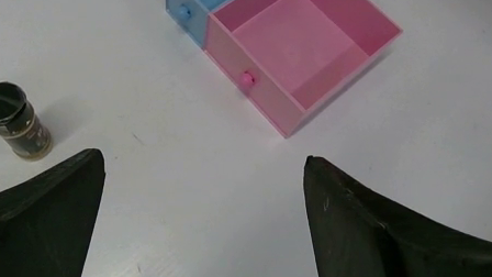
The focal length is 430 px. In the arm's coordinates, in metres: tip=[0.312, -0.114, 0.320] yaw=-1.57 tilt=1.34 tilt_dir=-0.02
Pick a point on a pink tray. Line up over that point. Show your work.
Pink tray: pixel (292, 37)
Where the gripper would land: (181, 267)
Error right in the image ≈ 0.128 m
Error up in the image ≈ 0.279 m
Image right, in the arm's axes = (cos(yaw), sin(yaw)) = (cos(-1.57), sin(-1.57)) = (0.001, -1.000)
Image up, in the arm's axes = (-sin(yaw), cos(yaw)) = (1.000, 0.001)
Move = error right × image right + error up × image up = 0.128 × (0.001, -1.000) + 0.279 × (1.000, 0.001) = (0.279, -0.128) m
Goal = tip + move = (0.312, -0.114) + (0.279, -0.128) = (0.591, -0.242) m
Length of the move = √(0.279² + (-0.128)²) = 0.307 m
Lined up to begin with (within 0.02 m)? 0.307 ≥ 0.02, so no
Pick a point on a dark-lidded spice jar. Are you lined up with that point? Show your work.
Dark-lidded spice jar: pixel (4, 108)
Where the gripper would land: (181, 267)
Error right in the image ≈ -0.156 m
Error up in the image ≈ 0.111 m
Image right, in the arm's axes = (cos(yaw), sin(yaw)) = (cos(-1.57), sin(-1.57)) = (0.001, -1.000)
Image up, in the arm's axes = (-sin(yaw), cos(yaw)) = (1.000, 0.001)
Move = error right × image right + error up × image up = -0.156 × (0.001, -1.000) + 0.111 × (1.000, 0.001) = (0.111, 0.156) m
Goal = tip + move = (0.312, -0.114) + (0.111, 0.156) = (0.423, 0.042) m
Length of the move = √(0.111² + 0.156²) = 0.191 m
Lined up (within 0.02 m)? 0.191 ≥ 0.02, so no
